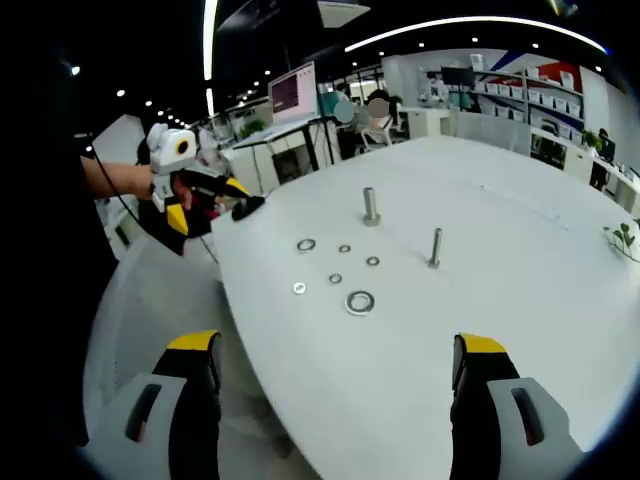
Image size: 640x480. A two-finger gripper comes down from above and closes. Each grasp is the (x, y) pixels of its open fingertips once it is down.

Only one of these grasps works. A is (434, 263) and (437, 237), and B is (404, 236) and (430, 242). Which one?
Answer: A

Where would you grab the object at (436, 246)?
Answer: [[425, 248], [446, 252]]

